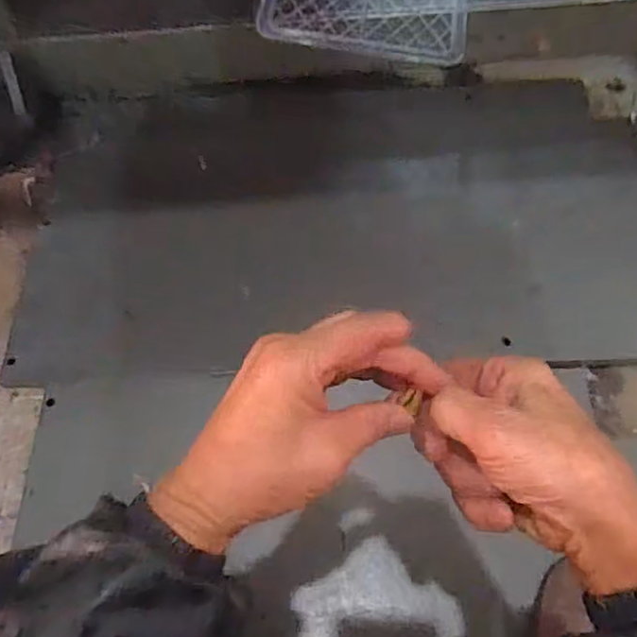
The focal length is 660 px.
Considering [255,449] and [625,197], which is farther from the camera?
[625,197]

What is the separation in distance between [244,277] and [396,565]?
43.3cm

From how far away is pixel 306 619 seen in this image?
76.7 centimetres

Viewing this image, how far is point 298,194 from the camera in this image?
1053 mm

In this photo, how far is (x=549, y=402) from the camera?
1.055ft

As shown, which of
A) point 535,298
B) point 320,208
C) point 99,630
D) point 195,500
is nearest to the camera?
point 99,630

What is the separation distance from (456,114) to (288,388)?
2.959 feet

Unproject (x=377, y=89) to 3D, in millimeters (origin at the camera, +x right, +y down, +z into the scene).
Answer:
(97, -375, 1048)

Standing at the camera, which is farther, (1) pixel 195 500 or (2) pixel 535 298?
(2) pixel 535 298

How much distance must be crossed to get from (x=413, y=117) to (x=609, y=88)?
0.361 metres

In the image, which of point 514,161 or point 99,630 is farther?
point 514,161

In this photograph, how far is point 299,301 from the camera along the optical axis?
0.973m

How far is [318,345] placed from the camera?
31.8cm

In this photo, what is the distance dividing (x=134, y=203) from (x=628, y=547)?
958 mm

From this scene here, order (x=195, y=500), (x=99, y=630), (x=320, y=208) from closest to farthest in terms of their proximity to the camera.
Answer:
(x=99, y=630)
(x=195, y=500)
(x=320, y=208)

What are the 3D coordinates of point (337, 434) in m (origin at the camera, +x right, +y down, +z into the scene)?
(0.010, 0.058, 0.336)

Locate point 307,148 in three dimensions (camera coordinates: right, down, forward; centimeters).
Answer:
(-1.7, -27.6, 105.1)

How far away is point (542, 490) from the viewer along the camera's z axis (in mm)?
303

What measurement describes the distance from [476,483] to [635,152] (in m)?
0.902

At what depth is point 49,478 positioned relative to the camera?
0.882 metres

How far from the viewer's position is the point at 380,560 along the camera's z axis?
0.795 meters

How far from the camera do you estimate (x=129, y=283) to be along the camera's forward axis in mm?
919

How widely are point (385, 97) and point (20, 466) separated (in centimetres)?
75.7
